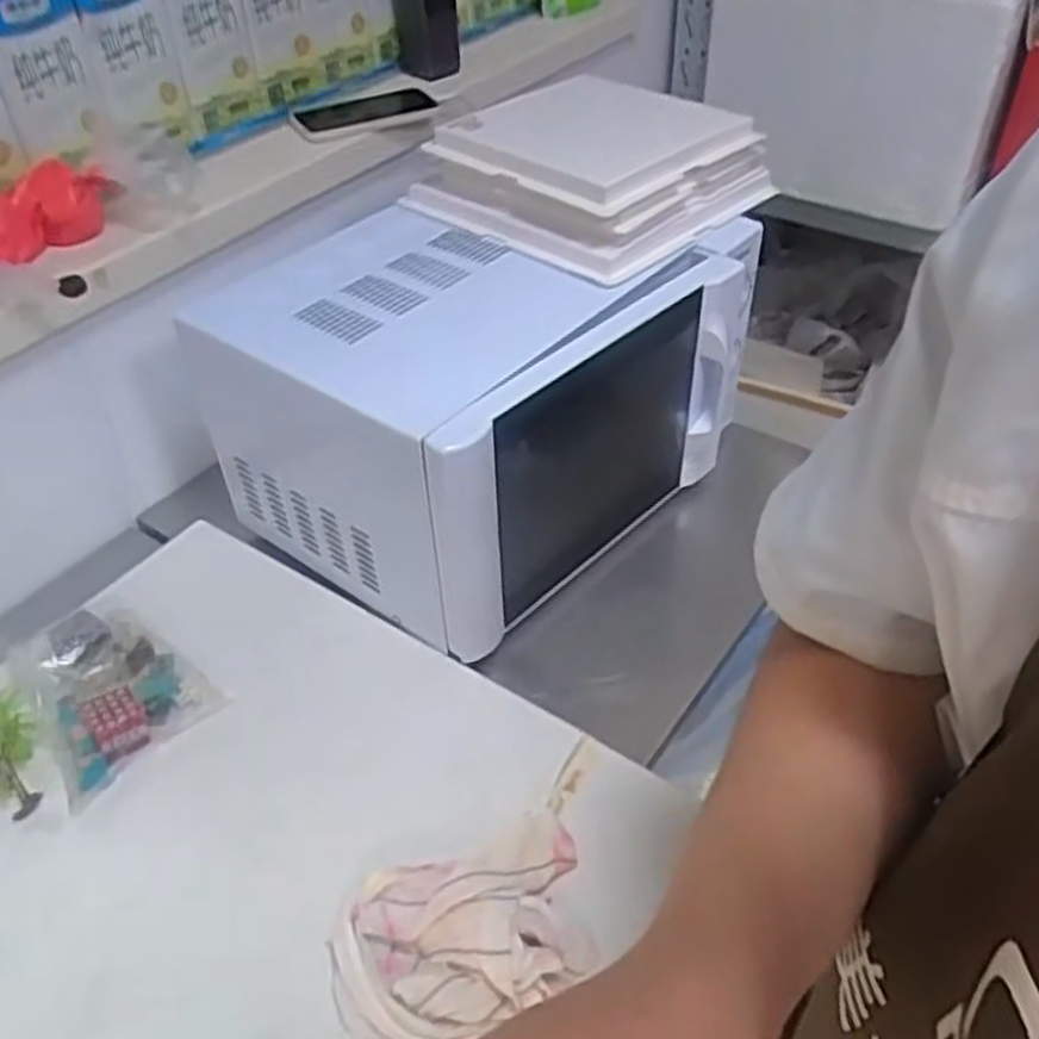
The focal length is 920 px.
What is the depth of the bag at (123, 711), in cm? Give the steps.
Edges: (68, 803), (220, 693)
Actual size ≈ 16.0 cm
Size in pixels = √((220 - 68)² + (803 - 693)²) = 188 px
Depth = focal length × actual size / size in pixels = 920 × 16.0 / 188 = 78.3 cm
